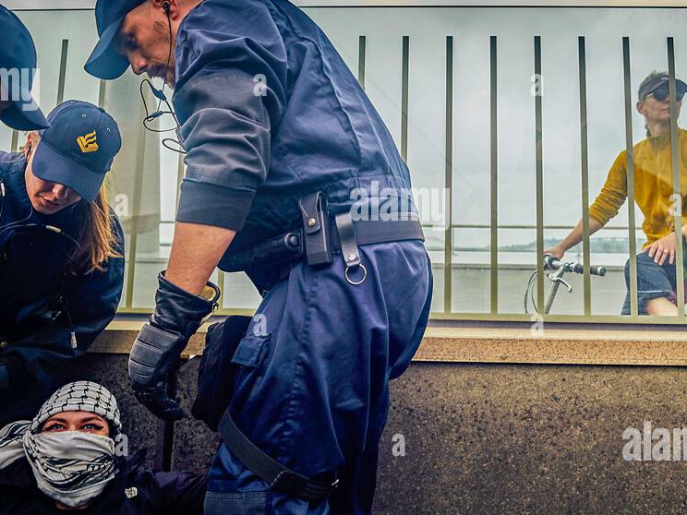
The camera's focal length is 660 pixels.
**How far is the police officer in blue uniform seen at [303, 259] from me, looking through this camera (inches)? Number only.**
48.0

